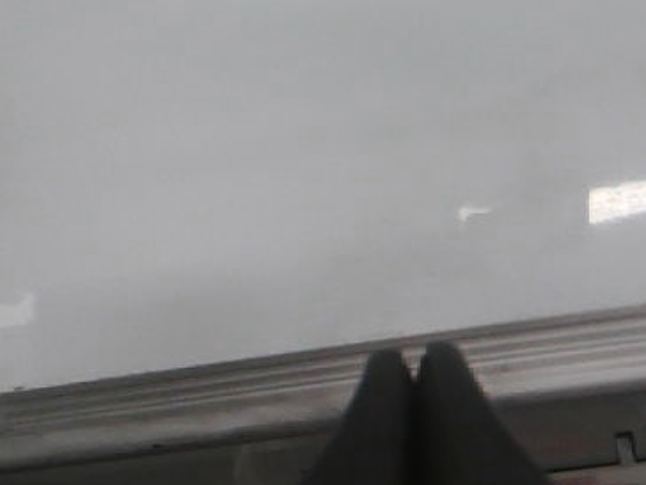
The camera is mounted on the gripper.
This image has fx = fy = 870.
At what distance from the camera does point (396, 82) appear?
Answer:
20.9 cm from the camera.
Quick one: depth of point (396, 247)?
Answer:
Somewhere near 21.3 cm.
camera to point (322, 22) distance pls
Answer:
21.2 cm from the camera.
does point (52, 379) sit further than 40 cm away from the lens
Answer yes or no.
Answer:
No.
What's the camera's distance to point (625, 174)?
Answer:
Roughly 19.7 cm from the viewpoint.
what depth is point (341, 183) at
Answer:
Approximately 21.6 cm.
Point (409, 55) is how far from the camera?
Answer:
Close to 20.7 cm.
